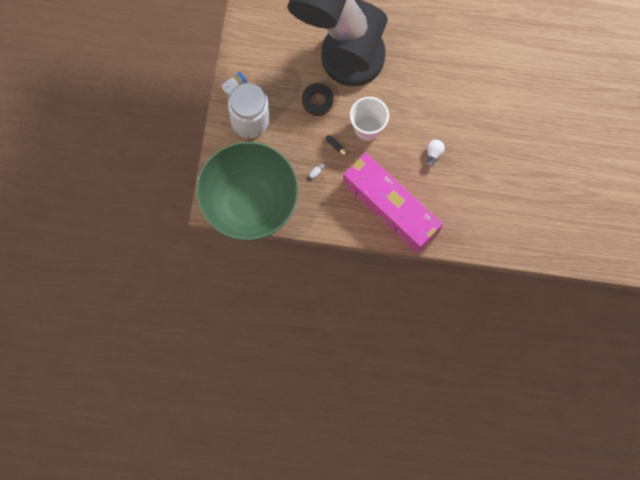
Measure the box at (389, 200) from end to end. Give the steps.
Actual size: about 20.6 cm
Endpoints: (352, 166), (430, 239)
Apparent size = sqrt((430 - 352)^2 + (239 - 166)^2) = 107 px
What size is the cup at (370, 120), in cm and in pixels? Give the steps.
Actual size: about 8.2 cm
Endpoints: (363, 98), (376, 136)
Apparent size = sqrt((376 - 363)^2 + (136 - 98)^2) = 40 px
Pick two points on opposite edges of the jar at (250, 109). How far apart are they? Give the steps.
Actual size: about 7.2 cm
Endpoints: (229, 111), (267, 109)
Apparent size = sqrt((267 - 229)^2 + (111 - 109)^2) = 38 px
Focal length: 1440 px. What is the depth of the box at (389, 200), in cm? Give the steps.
Distance from the camera = focal length * actual size / apparent size = 1440 * 20.6 / 107 = 277.2 cm
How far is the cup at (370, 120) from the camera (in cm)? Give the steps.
Distance from the camera = focal length * actual size / apparent size = 1440 * 8.2 / 40 = 295.2 cm
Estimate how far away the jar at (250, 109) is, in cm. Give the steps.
Distance from the camera = focal length * actual size / apparent size = 1440 * 7.2 / 38 = 272.8 cm
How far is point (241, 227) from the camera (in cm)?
278.1
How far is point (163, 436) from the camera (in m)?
3.32
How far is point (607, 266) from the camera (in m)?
2.78
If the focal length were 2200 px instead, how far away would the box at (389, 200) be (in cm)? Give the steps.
Distance from the camera = focal length * actual size / apparent size = 2200 * 20.6 / 107 = 423.6 cm
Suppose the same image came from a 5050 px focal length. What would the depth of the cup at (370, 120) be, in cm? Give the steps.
Distance from the camera = focal length * actual size / apparent size = 5050 * 8.2 / 40 = 1035.2 cm
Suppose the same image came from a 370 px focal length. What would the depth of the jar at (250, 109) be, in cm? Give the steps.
Distance from the camera = focal length * actual size / apparent size = 370 * 7.2 / 38 = 70.1 cm
